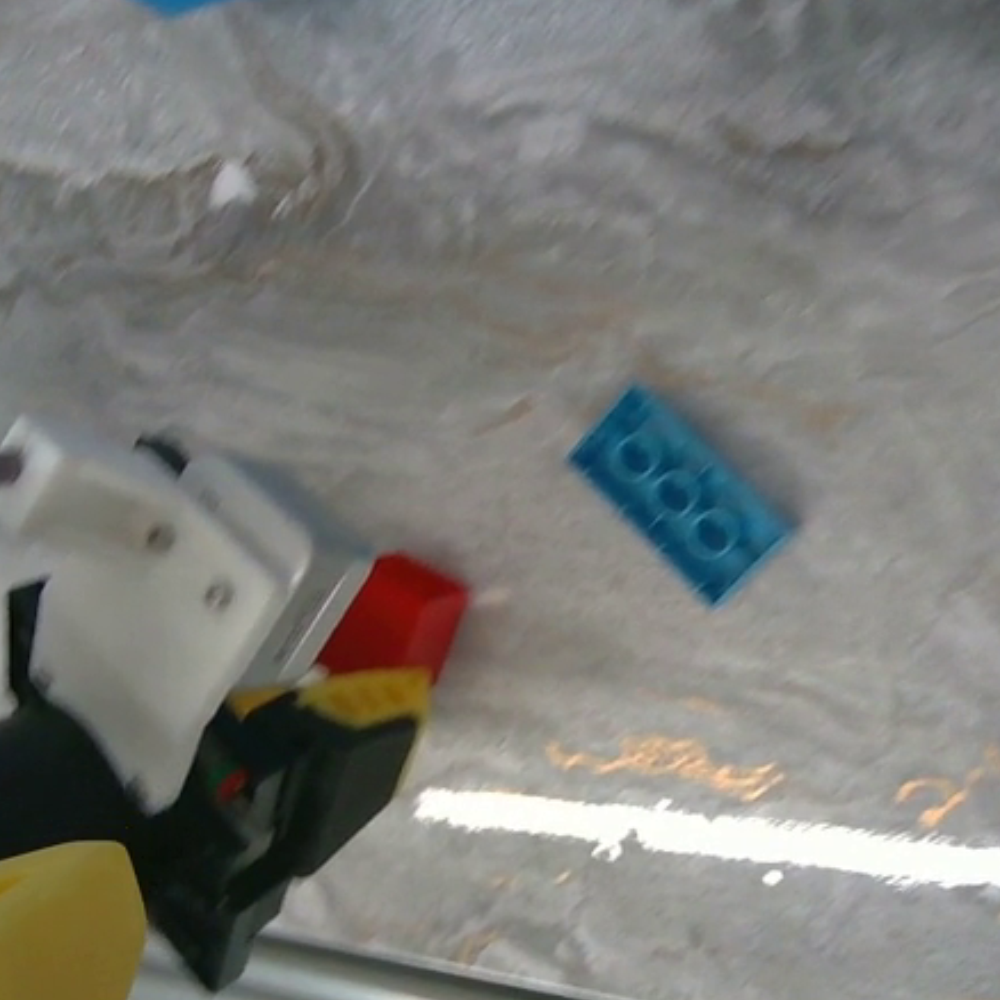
If a robot correctly reported which side of the light blue lego at <647, 462> the red lego at <405, 617> is on, what did it report, left or right?
Answer: left
If the gripper needs to reach the red lego at <405, 617>, does it go left or right from the camera's viewpoint?
Answer: left
